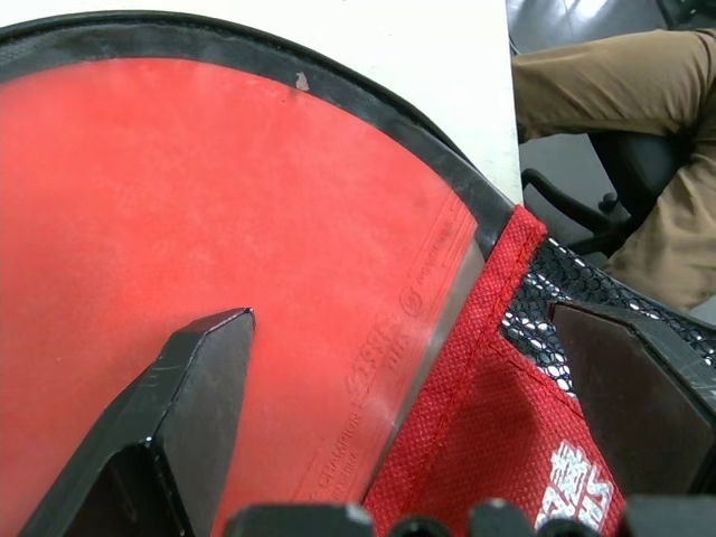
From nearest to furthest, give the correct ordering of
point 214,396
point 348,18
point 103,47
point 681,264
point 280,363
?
point 214,396, point 280,363, point 103,47, point 348,18, point 681,264

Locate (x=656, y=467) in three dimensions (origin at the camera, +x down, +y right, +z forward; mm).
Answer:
(30, 47, 67)

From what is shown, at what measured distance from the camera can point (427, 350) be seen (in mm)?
116

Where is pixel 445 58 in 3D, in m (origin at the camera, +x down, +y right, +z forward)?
(-0.105, 0.042, 0.205)

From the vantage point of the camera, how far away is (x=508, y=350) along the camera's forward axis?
0.117 m

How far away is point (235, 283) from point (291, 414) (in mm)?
36

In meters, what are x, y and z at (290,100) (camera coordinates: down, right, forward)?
(-0.058, -0.022, 0.142)

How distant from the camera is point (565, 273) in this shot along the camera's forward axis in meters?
0.128

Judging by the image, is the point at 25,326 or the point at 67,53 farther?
the point at 67,53

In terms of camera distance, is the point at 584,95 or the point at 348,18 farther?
the point at 584,95

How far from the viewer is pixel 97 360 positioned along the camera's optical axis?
92 mm

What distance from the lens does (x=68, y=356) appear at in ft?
0.302

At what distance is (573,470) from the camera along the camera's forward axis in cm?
10.5

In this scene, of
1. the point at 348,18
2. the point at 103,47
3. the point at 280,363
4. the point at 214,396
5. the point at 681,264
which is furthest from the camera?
the point at 681,264

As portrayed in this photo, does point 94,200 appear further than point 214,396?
Yes

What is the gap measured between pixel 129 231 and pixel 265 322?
0.043 meters

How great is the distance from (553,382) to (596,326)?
31 mm

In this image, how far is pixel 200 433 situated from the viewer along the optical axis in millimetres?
70

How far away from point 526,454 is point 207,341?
0.081 m

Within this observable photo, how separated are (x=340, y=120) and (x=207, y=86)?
44 mm

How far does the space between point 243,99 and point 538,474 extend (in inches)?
5.43

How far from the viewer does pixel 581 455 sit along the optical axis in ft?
0.353

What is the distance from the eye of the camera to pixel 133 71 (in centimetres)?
13.1
